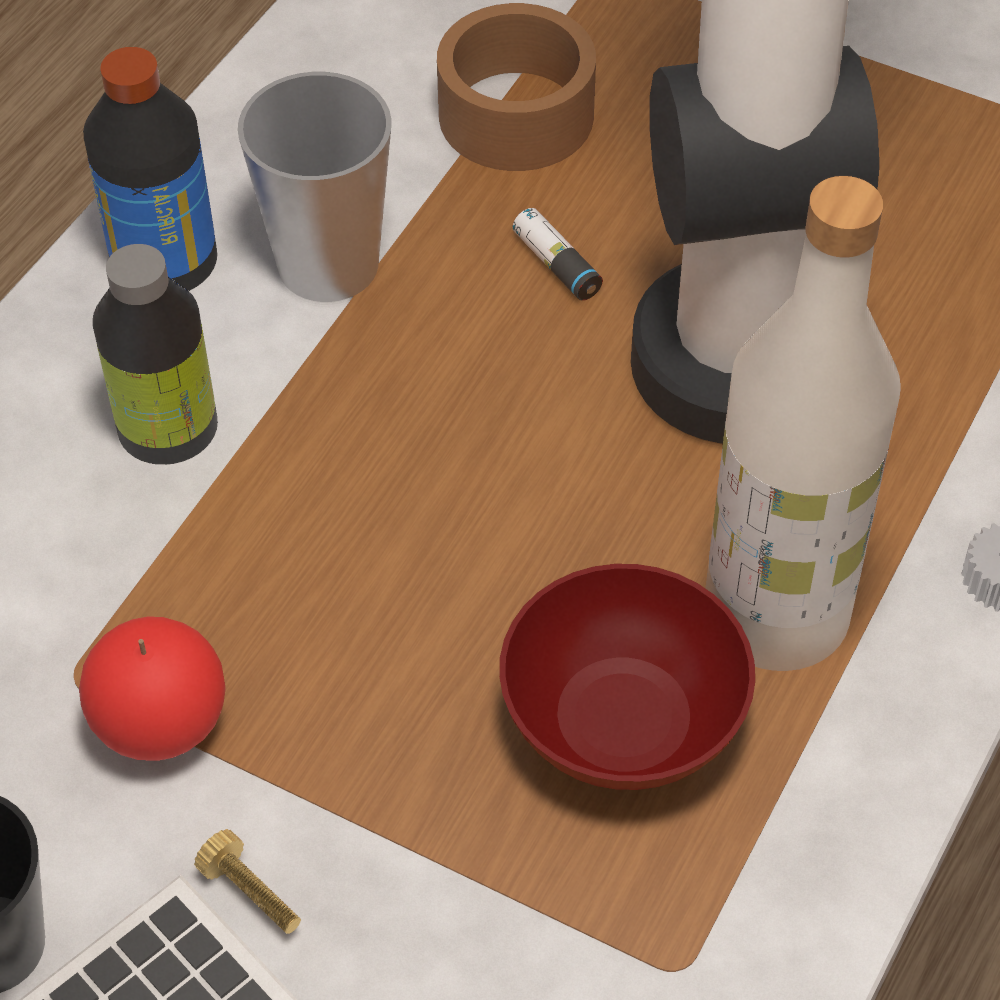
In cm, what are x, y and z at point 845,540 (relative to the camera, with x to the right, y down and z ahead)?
(16.3, 1.9, 105.6)

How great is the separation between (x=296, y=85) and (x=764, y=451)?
0.39 m

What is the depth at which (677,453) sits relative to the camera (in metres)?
1.22

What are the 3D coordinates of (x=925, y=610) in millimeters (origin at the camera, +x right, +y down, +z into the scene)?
(221, 57, 1162)

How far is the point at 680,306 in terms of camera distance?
1211 millimetres

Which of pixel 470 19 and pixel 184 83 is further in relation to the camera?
pixel 184 83

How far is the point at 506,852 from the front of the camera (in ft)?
3.54

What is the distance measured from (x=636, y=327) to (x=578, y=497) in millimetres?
103

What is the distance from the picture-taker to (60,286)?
1298 millimetres

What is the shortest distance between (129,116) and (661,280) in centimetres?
30.4

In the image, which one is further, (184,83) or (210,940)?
(184,83)

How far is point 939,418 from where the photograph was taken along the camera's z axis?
1.24 metres

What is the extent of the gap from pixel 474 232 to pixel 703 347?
0.19 m

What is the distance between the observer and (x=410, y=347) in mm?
1267

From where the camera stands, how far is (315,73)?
1239 millimetres

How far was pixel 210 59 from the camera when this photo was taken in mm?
2777

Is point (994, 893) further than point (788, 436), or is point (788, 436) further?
point (994, 893)
